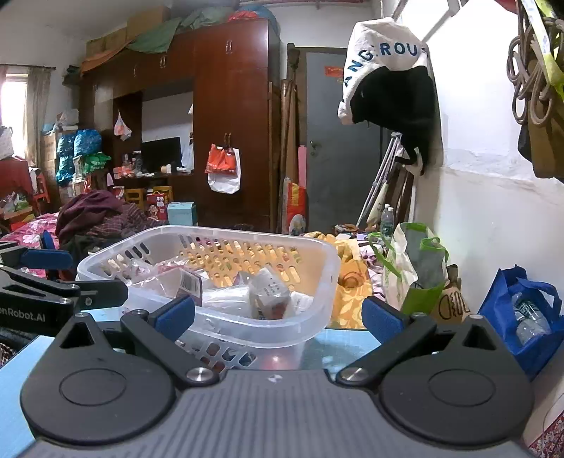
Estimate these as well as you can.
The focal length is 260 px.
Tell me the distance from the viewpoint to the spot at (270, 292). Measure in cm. 25.1 cm, roughly.
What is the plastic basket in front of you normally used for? It is normally used for holding and carrying household items.
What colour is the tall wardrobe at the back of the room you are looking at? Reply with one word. Brown
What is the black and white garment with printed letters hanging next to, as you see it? The white wall
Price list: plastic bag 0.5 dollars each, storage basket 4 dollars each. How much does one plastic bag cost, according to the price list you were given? 0.5 dollars
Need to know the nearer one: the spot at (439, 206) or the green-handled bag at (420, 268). The green-handled bag at (420, 268) is the nearer one.
